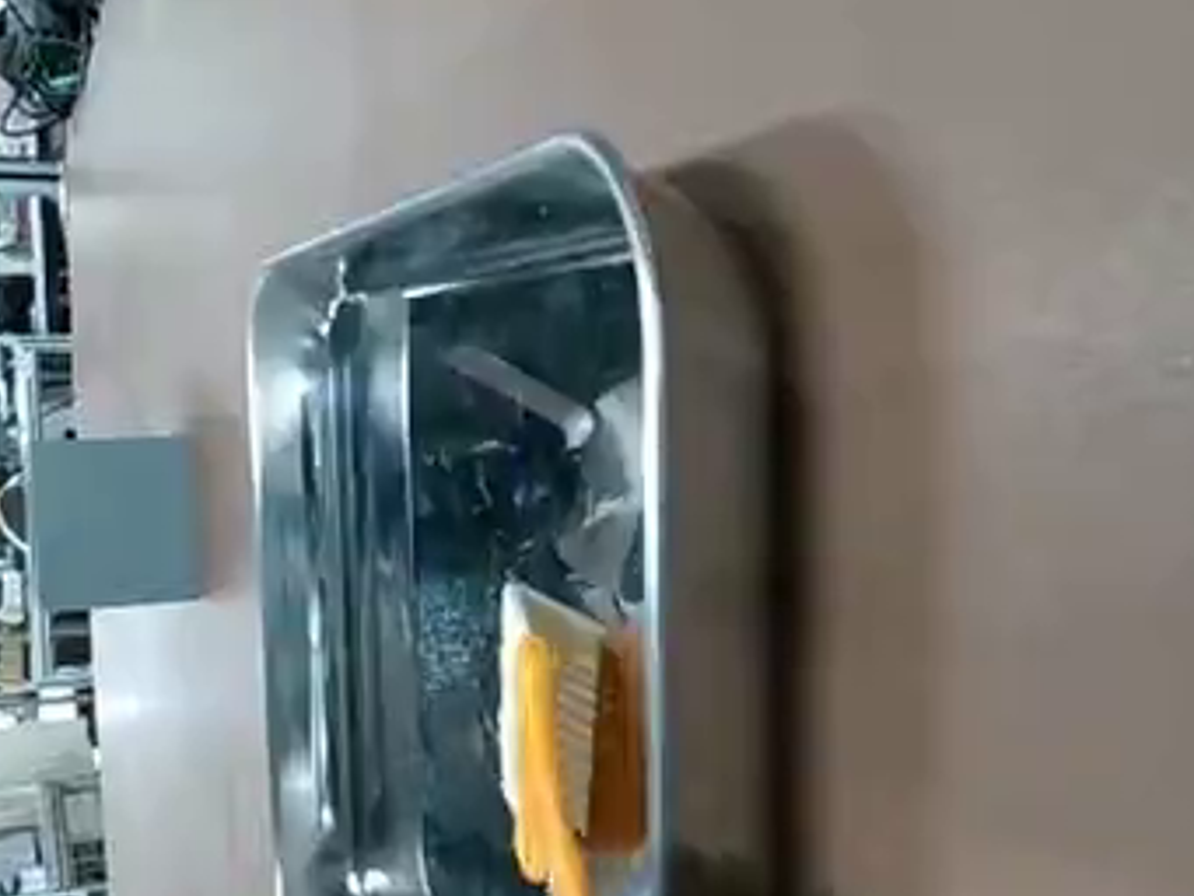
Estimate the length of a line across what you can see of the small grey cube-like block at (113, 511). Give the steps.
True size ~ 8.6 cm
Opposite edges: (107, 440), (121, 604)
Apparent size = sqrt((121 - 107)**2 + (604 - 440)**2) = 165 px
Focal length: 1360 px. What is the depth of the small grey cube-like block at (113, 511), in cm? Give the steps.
Distance from the camera = focal length * true size / apparent size = 1360 * 8.6 / 165 = 70.9 cm
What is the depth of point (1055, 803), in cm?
13.1
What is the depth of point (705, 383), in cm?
16.1
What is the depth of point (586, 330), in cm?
22.6
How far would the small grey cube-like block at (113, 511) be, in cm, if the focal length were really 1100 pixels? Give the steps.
Distance from the camera = focal length * true size / apparent size = 1100 * 8.6 / 165 = 57.3 cm
